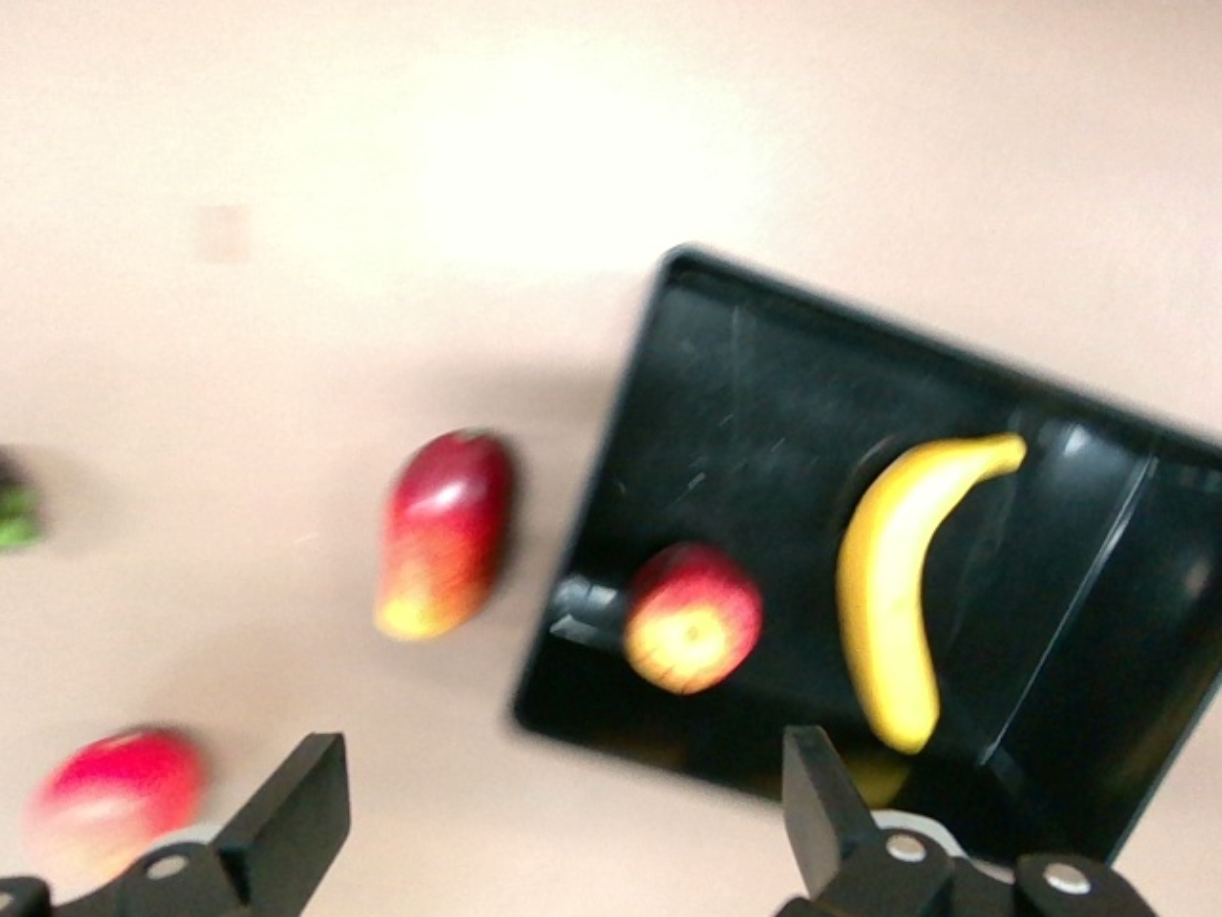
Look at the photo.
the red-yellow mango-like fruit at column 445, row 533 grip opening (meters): 0.064
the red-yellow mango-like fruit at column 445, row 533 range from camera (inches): 14.7
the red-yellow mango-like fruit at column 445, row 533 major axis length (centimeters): 11.0
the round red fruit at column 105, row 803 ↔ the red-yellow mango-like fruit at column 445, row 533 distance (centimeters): 25.6
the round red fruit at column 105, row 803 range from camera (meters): 0.411
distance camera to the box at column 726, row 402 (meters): 0.410
